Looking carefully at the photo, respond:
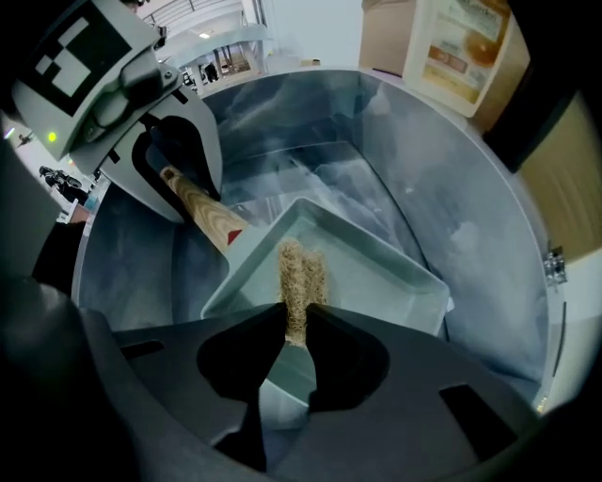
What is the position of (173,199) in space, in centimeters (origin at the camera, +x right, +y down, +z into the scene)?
(-12.4, -3.7, 11.0)

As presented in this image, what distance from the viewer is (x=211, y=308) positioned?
111mm

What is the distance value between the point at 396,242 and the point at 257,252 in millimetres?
171

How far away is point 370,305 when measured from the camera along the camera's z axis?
0.443 ft

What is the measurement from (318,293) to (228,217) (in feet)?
0.363

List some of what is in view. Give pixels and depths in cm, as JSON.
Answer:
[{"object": "square pan", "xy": [376, 268], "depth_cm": 15.0}]

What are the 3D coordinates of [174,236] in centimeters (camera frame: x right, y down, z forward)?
(-19.3, 0.0, 17.7)

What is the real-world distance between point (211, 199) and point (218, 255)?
0.071 metres

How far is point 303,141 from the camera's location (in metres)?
0.233

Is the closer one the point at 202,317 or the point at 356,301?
the point at 202,317

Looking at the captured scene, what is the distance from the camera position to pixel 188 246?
170 mm

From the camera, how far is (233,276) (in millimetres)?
120

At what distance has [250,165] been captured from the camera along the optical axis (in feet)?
0.748

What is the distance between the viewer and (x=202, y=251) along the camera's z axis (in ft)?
0.545

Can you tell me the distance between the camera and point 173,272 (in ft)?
0.509

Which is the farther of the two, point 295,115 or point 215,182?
point 295,115

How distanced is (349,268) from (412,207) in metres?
0.115

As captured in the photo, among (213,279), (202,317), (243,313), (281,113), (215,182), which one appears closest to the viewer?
(243,313)
